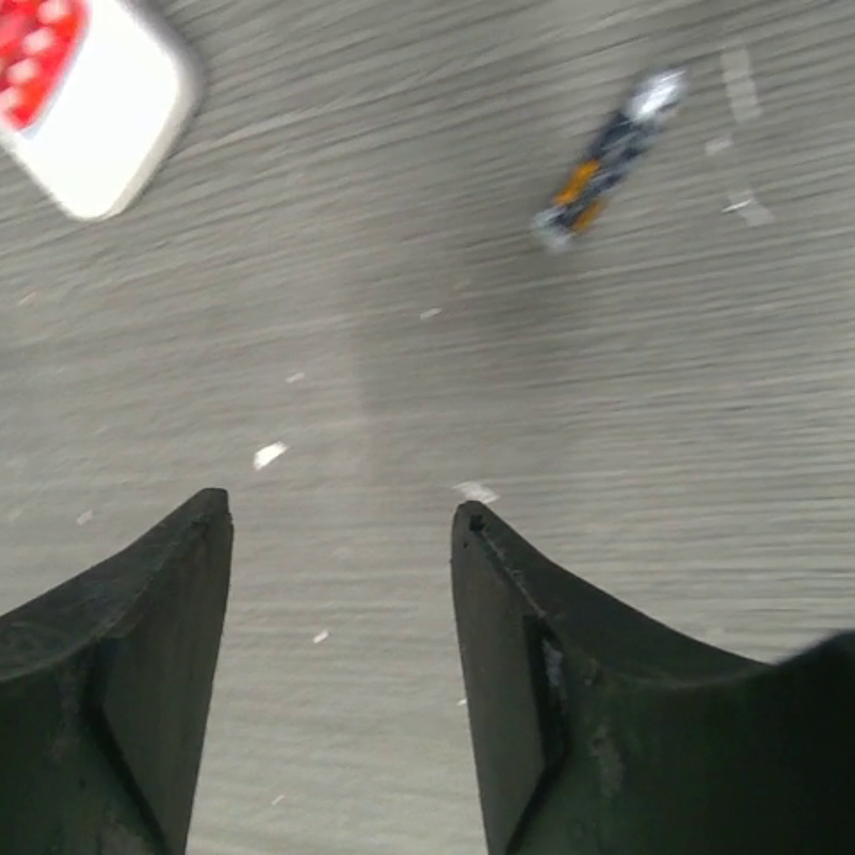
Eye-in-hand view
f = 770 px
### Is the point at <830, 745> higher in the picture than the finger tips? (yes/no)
no

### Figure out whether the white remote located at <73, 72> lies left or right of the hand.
left

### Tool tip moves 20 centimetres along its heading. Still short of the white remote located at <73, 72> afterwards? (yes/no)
no

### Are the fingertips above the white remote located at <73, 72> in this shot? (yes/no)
no

